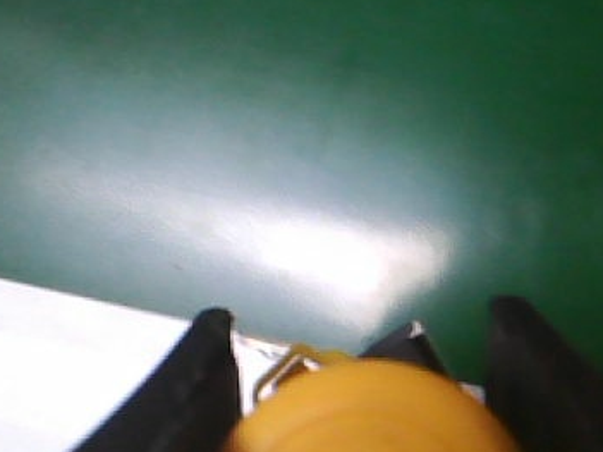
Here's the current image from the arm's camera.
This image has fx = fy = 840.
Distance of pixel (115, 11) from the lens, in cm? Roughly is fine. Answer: The camera is 24 centimeters from pixel (115, 11).
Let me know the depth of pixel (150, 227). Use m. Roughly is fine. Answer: 0.24 meters.
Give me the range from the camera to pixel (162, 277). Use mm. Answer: About 236 millimeters from the camera.
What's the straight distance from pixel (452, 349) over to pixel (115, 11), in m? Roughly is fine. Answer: 0.13 meters or so.
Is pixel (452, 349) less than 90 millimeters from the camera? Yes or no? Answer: No.
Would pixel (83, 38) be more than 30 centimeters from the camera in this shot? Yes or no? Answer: No.
